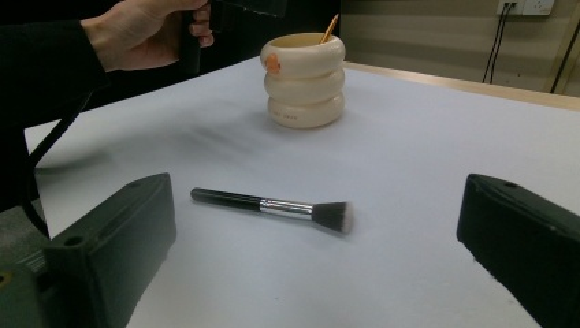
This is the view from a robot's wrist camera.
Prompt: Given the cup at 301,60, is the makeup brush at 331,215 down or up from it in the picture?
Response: down

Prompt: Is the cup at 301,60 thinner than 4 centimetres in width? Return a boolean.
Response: false

